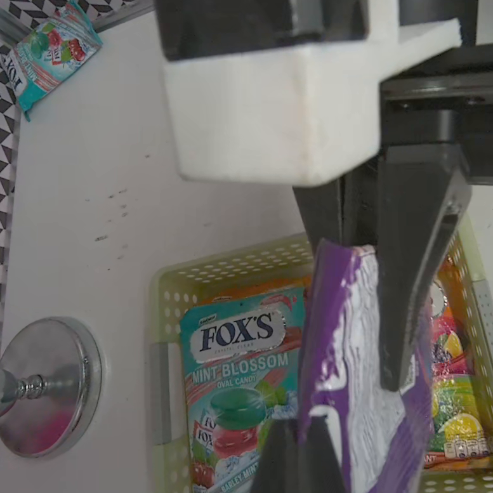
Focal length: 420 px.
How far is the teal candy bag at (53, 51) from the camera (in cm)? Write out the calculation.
Actual size: about 14.3 cm
Edge pixels: (13, 90), (88, 19)
Size in pixels = sqrt((88 - 13)^2 + (90 - 19)^2) = 103 px
Depth = focal length * actual size / size in pixels = 420 * 14.3 / 103 = 58.3 cm
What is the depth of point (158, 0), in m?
0.070
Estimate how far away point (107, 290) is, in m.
0.516
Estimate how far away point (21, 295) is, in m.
0.549
